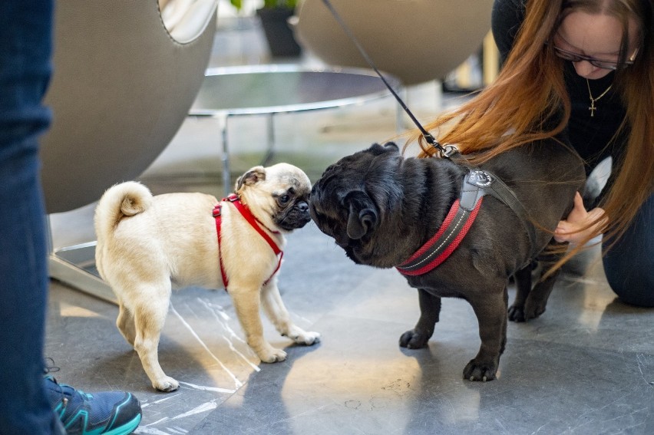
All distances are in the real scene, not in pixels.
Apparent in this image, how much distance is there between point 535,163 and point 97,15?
4.27 feet

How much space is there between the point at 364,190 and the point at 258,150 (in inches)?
106

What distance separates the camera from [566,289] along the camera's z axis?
2.33m

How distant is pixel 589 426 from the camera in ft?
5.12

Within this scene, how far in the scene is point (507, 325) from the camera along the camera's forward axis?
6.84 feet

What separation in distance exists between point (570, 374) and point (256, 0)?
787cm

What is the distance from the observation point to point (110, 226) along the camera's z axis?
1.77m

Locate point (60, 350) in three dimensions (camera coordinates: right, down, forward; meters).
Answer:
(-0.79, 0.39, 2.03)

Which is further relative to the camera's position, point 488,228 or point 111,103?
point 111,103

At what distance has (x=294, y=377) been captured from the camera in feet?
6.02

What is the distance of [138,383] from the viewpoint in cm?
183

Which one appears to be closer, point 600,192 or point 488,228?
point 488,228

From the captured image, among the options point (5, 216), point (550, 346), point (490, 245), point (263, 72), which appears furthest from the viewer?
point (263, 72)

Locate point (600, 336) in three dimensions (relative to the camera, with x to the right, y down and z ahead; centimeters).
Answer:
(79, 34, 199)

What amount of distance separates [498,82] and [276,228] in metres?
0.71

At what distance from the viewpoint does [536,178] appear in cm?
176

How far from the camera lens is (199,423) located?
1647mm

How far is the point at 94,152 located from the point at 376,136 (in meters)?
2.41

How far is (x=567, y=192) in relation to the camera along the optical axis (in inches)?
72.1

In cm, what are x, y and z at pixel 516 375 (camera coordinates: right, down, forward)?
(49, 41, 180)

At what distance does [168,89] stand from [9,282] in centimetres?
147

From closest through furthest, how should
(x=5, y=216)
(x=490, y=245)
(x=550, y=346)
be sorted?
(x=5, y=216) < (x=490, y=245) < (x=550, y=346)

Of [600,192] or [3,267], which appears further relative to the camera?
[600,192]
